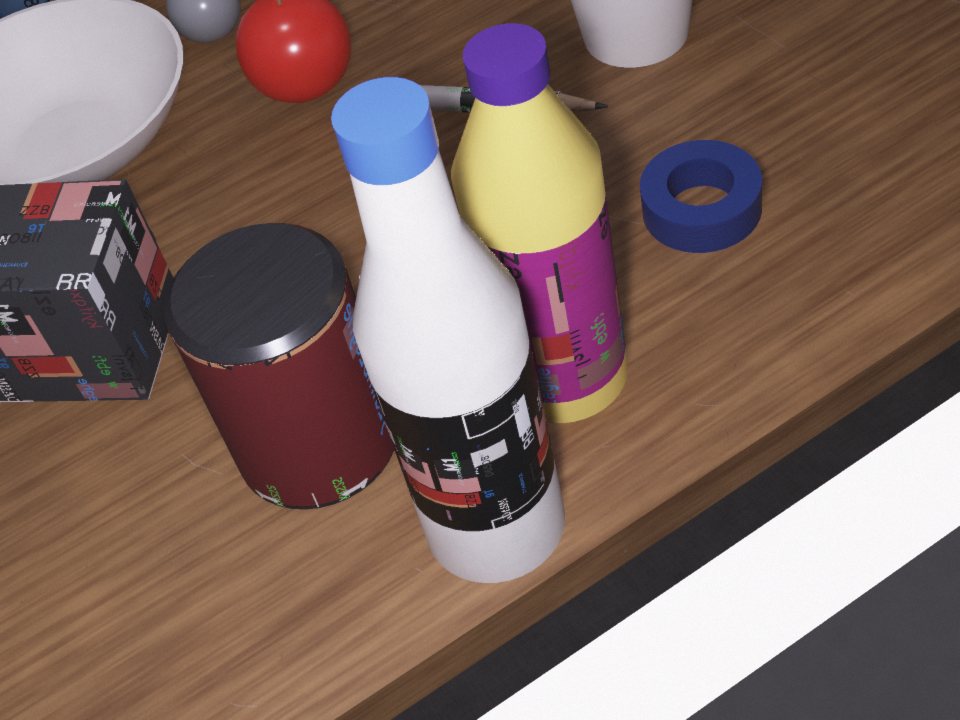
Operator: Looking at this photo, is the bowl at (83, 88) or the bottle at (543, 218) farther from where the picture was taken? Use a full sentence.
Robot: Between the bottle at (543, 218) and the bowl at (83, 88), the one that lies farther from the camera is the bowl.
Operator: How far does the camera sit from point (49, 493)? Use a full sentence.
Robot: Along the camera's viewing axis, point (49, 493) is 26.1in out.
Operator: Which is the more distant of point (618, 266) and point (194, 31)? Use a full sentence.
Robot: Of point (618, 266) and point (194, 31), the one farther from the camera is point (194, 31).
